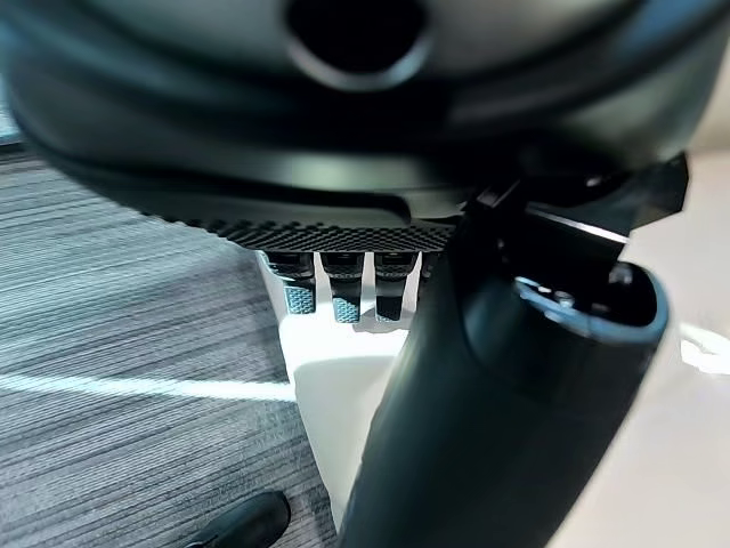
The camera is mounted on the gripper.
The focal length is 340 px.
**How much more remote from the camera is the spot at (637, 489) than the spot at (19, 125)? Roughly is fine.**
approx. 158 millimeters

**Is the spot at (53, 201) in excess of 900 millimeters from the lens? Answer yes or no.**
no

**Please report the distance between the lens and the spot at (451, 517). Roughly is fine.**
approx. 70 millimeters

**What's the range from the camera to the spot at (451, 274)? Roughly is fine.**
approx. 65 millimeters

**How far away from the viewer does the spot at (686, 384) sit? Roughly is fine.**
approx. 228 millimeters

